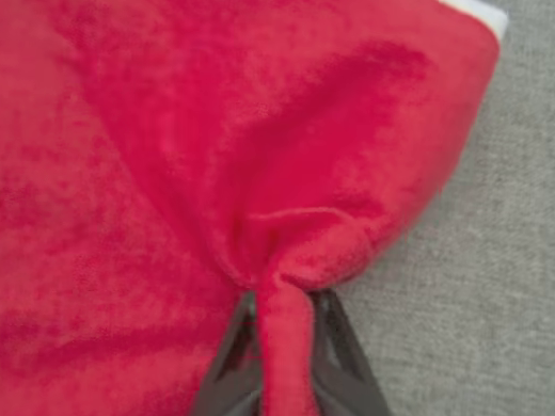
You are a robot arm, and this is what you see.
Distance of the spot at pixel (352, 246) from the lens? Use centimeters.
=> Roughly 9.1 cm from the viewpoint.
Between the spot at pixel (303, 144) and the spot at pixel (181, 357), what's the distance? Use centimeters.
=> approx 4.6 cm
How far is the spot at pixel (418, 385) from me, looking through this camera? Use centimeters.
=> 9.1 cm from the camera.
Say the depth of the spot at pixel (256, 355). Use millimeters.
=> Depth: 81 mm.
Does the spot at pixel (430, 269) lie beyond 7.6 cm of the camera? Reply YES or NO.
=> YES.
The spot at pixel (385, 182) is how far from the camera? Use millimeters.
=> Looks like 95 mm.
